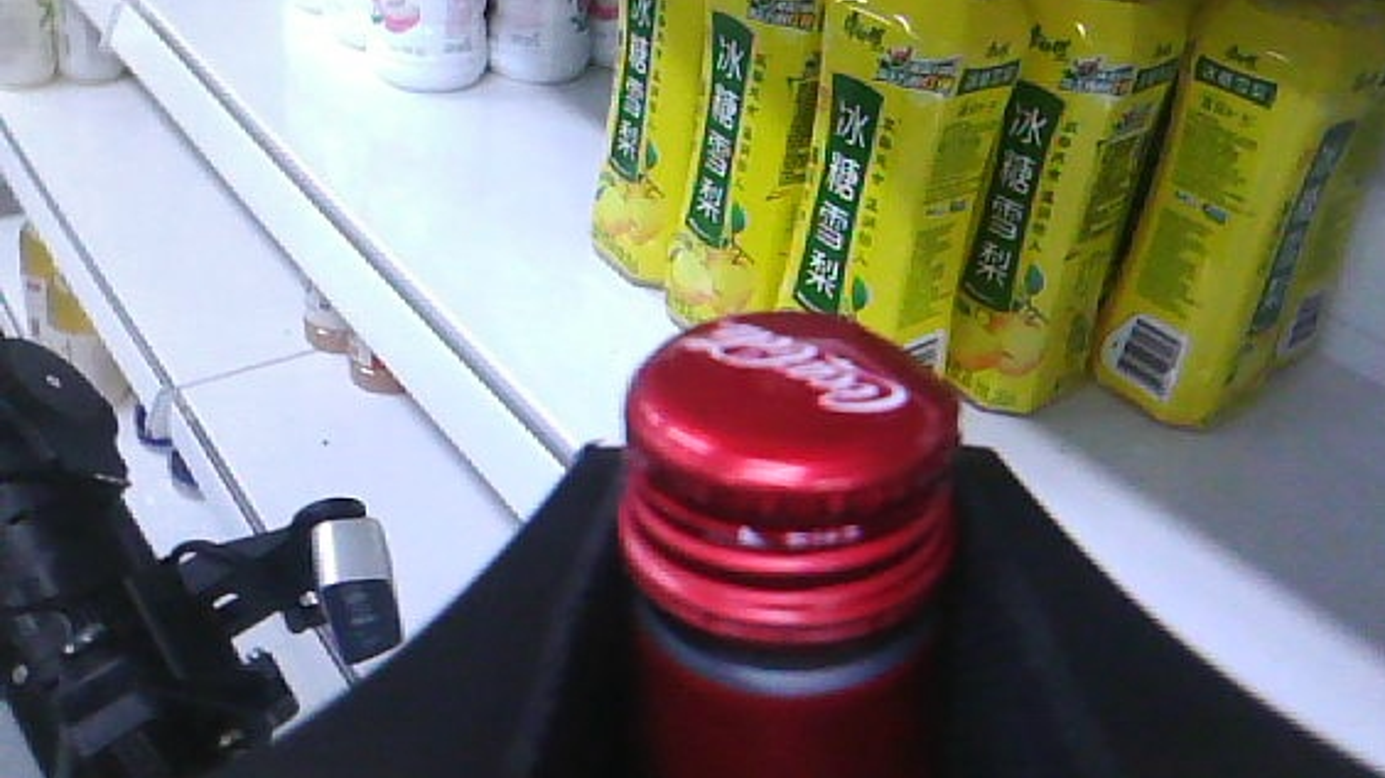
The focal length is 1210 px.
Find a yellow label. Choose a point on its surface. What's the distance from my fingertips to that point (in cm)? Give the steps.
Where the fingertips would meet: at (791, 535), depth ~ 12.0 cm
Yellow label: at (1098, 72), depth ~ 42.4 cm
Forward = object depth - fingertip depth = 42.4 - 12.0 = 30.4 cm
Right of the fingertips ~ 10.7 cm
Down from the fingertips ~ -8.6 cm
Distance = sqrt(forward**2 + right**2 + down**2) = sqrt(30.4**2 + 10.7**2 + (-8.6)**2) = 33.4 cm
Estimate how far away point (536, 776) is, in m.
0.079
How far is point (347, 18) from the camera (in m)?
0.705
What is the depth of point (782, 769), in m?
0.091
